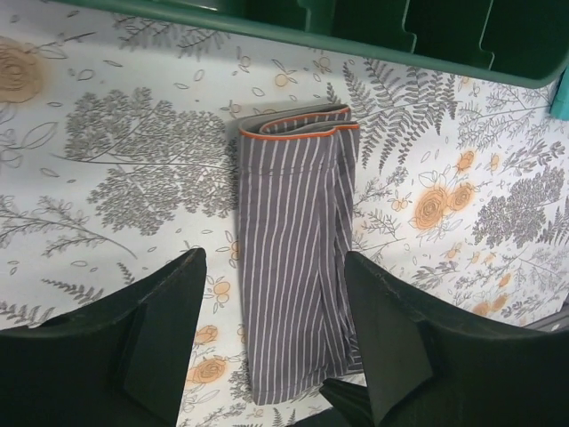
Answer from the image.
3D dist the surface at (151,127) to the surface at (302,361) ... 23.8 cm.
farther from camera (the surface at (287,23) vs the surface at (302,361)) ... The surface at (302,361).
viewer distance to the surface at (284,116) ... 23.3 cm.
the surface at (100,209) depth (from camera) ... 21.0 cm.
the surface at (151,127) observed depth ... 20.4 cm.
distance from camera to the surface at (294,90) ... 23.3 cm.
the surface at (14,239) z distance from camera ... 19.6 cm.
